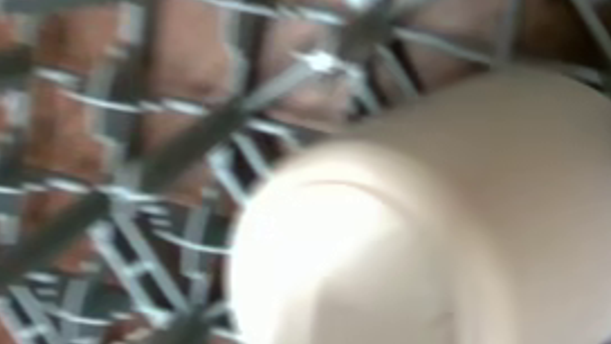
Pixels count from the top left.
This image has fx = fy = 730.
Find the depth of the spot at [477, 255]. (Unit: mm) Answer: roughly 117 mm
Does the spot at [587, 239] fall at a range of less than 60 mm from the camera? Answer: no
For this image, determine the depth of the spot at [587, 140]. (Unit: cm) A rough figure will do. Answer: roughly 16 cm
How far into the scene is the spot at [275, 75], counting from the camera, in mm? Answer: roughly 226 mm
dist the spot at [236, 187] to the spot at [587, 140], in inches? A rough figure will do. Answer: roughly 4 in
